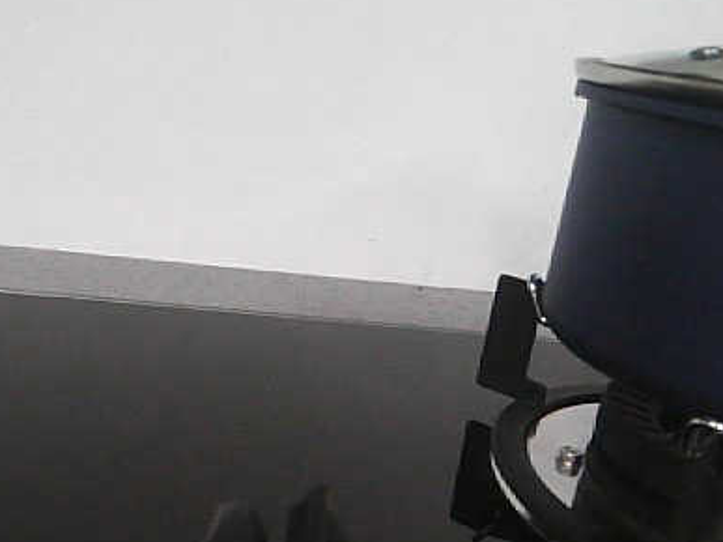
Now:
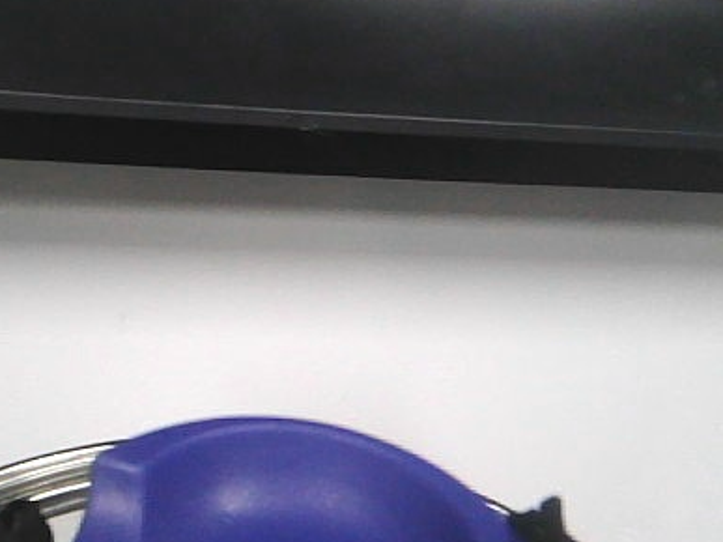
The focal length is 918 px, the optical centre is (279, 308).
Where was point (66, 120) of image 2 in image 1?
out of view
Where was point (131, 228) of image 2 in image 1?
out of view
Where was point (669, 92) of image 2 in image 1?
out of view
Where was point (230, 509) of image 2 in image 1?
out of view
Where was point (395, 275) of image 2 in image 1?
out of view
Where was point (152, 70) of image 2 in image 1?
out of view
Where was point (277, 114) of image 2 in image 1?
out of view
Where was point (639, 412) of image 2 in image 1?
out of view
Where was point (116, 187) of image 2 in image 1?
out of view
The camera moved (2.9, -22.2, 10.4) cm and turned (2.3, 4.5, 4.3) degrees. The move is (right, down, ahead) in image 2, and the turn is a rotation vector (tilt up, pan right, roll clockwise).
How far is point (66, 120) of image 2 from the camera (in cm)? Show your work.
In image 1: out of view, so can't triangulate
Depth by eye ≈ 30.2 cm
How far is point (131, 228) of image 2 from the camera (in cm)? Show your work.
In image 1: out of view, so can't triangulate
Depth by eye ≈ 38.4 cm
